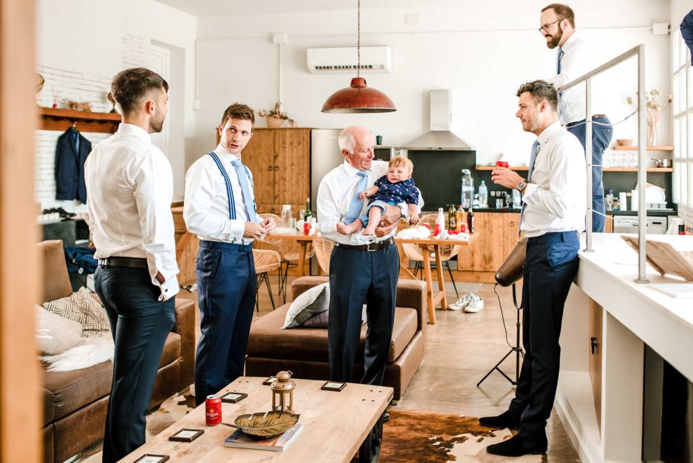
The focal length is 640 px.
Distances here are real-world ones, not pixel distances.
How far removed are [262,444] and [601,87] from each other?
27.1 feet

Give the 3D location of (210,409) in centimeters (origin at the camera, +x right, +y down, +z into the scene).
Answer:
(-54, 71, 255)

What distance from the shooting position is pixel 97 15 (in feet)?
26.8

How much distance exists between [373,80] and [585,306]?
6730 millimetres

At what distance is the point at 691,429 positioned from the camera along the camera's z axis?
255 centimetres

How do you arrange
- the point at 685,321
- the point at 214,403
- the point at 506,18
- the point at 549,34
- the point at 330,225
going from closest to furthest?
the point at 685,321 → the point at 214,403 → the point at 330,225 → the point at 549,34 → the point at 506,18

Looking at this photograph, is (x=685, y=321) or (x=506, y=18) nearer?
(x=685, y=321)

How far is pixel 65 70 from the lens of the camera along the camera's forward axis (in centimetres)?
768

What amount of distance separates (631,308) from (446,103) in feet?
24.1

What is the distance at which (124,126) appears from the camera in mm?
2652

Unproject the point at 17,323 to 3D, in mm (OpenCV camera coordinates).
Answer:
(-339, 95, 663)

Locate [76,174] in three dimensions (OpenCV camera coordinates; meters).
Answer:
(-3.24, -0.68, 7.72)

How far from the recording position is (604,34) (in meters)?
9.05

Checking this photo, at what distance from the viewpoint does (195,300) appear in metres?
7.69

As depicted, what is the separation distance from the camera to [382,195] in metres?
3.63

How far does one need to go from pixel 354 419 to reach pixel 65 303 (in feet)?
7.37

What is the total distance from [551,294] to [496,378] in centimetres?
165

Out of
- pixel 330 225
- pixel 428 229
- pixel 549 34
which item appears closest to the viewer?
pixel 330 225

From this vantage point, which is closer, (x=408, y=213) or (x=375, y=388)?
(x=375, y=388)

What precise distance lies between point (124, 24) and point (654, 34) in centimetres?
720

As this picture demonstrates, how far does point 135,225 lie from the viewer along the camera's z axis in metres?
2.66

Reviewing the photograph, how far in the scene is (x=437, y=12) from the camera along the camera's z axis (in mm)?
9609
